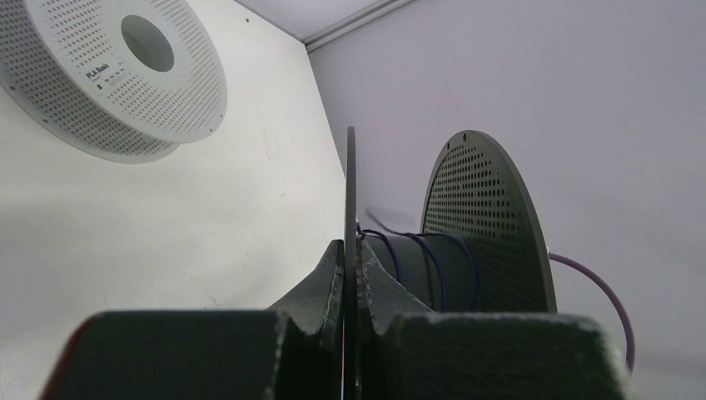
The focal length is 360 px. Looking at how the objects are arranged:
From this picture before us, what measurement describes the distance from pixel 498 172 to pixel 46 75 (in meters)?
0.33

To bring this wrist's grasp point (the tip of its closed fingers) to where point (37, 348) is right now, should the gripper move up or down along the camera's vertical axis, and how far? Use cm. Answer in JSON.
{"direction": "down", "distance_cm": 8.5}

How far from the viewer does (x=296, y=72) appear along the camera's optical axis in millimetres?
779

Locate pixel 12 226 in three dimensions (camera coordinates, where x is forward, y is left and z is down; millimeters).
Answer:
(262, 255, 16)

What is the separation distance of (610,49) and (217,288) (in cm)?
77.9

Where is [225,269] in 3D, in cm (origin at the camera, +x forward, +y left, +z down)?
(44.1, 16.3, 7.9)

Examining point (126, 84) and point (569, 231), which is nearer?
point (126, 84)

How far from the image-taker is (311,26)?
2.660ft

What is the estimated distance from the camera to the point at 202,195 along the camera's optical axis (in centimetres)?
44.2

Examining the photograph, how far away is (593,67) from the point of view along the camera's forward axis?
67.5 cm

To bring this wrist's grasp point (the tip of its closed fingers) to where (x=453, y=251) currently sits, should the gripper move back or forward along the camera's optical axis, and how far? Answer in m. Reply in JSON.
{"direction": "forward", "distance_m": 0.026}

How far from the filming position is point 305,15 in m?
0.77

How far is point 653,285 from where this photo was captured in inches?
26.60

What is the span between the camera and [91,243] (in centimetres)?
30.9

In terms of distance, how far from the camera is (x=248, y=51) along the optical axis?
629 millimetres

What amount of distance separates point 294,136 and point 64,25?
0.44 m

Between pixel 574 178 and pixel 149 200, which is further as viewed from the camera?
pixel 574 178

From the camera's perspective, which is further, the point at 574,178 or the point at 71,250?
the point at 574,178

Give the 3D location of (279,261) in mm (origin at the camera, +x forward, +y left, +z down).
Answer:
(547, 119, 85)

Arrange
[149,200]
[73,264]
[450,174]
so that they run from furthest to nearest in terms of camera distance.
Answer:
[149,200]
[73,264]
[450,174]

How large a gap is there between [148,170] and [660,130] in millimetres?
824

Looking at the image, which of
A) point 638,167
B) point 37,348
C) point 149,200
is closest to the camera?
point 37,348

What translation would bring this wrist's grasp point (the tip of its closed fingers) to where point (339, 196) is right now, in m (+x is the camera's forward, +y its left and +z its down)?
(0.660, 0.041, -0.037)

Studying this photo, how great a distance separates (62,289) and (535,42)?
0.82 m

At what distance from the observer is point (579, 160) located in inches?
27.59

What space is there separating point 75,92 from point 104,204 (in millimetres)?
101

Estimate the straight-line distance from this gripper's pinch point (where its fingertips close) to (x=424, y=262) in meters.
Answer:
0.04
